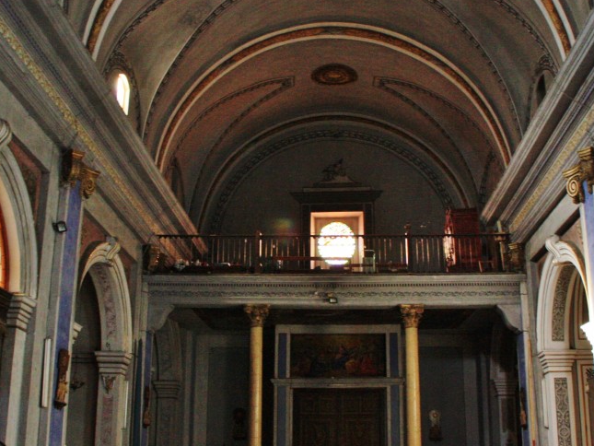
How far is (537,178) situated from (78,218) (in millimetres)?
7223

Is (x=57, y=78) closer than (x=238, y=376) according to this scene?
Yes

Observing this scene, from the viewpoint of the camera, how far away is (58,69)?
10.6 meters

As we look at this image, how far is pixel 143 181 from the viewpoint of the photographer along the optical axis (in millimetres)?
14546

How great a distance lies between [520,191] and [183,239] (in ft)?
23.7

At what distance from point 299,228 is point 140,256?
6.18m

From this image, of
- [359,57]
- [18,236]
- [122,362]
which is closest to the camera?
[18,236]

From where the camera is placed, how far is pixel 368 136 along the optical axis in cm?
2116

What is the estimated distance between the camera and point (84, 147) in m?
11.8

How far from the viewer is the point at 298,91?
19.5 meters

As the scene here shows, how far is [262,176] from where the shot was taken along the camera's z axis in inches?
834

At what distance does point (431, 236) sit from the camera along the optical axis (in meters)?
15.4

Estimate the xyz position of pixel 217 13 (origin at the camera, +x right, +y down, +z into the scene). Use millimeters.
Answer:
(-1383, -3658, 14816)

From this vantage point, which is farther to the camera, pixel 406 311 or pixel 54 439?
pixel 406 311

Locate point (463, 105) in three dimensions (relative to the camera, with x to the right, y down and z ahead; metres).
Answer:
(3.45, -2.43, 17.55)

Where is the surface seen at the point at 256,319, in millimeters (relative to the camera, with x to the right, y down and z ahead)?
(-755, 1794, 15765)

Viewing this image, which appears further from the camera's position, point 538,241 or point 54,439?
point 538,241

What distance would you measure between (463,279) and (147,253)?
5765 mm

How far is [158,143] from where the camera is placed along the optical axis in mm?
15889

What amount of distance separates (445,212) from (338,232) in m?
2.66

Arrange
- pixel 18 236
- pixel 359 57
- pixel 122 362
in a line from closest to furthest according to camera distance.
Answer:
1. pixel 18 236
2. pixel 122 362
3. pixel 359 57

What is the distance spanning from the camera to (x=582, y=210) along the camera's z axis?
37.3 ft

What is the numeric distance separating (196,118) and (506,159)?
648cm
